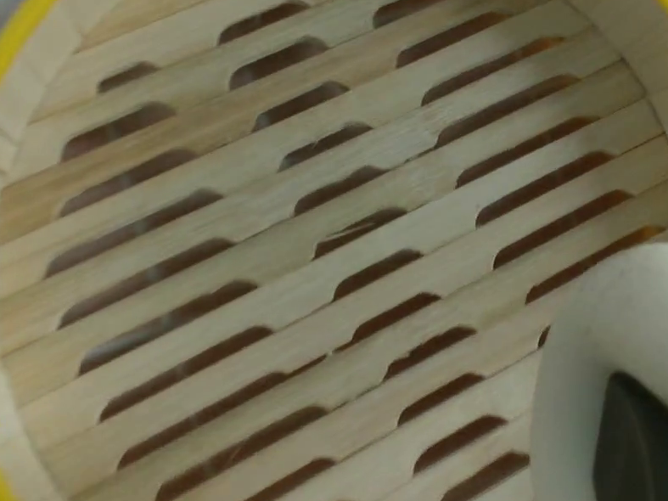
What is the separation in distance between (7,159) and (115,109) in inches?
1.27

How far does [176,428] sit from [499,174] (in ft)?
0.403

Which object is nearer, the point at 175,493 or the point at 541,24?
the point at 175,493

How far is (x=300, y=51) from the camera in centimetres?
24.5

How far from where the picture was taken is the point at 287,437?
219 millimetres

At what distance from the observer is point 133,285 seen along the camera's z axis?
227mm

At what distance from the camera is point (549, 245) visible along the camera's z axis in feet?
0.781

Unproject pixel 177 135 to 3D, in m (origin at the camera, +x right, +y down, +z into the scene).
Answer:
(-0.046, -0.034, 0.230)

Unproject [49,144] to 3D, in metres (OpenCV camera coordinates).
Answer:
(-0.081, -0.030, 0.223)

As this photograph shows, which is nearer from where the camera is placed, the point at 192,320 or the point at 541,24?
the point at 192,320

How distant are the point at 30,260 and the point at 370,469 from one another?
112 mm

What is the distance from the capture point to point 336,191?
236mm

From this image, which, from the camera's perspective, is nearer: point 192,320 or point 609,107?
point 192,320

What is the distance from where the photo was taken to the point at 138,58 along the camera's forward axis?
9.06 inches

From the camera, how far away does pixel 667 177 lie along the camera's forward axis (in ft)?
0.799

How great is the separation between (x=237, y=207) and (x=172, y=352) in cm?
4.5

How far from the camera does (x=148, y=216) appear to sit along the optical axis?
230 millimetres

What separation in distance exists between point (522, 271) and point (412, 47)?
8.1cm

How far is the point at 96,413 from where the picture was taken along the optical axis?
0.697 feet

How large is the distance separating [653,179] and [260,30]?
134mm

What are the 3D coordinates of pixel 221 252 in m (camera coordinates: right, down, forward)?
(-0.033, 0.001, 0.225)
